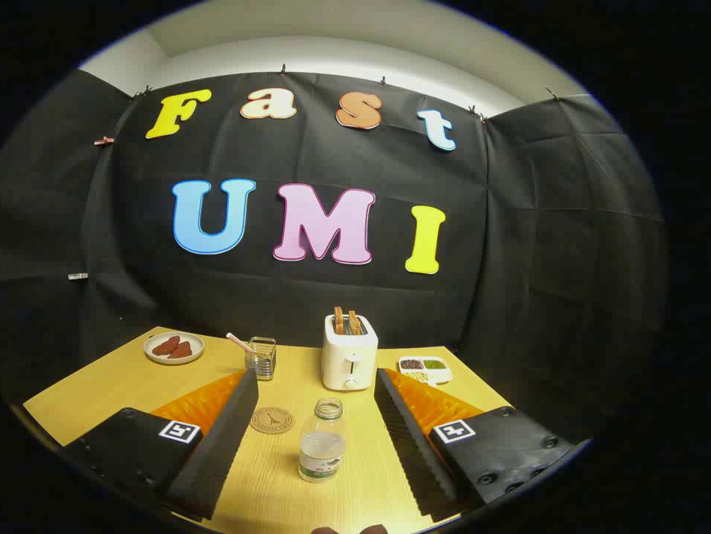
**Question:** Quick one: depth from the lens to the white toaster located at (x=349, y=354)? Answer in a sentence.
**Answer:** From where the picture was taken, the white toaster located at (x=349, y=354) is about 502 millimetres away.

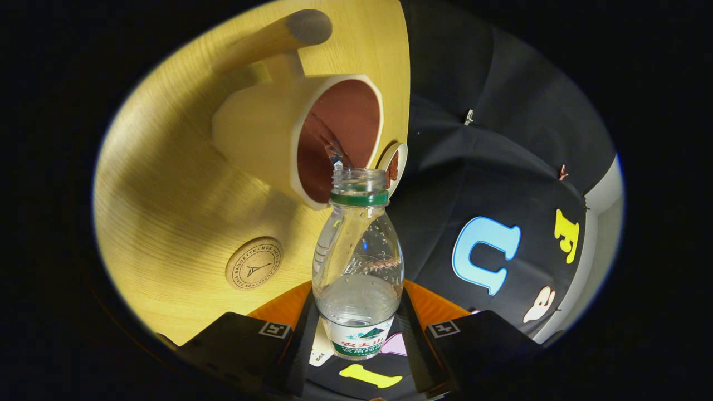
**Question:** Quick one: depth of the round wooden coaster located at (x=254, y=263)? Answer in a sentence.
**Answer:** From where the picture was taken, the round wooden coaster located at (x=254, y=263) is about 211 millimetres away.

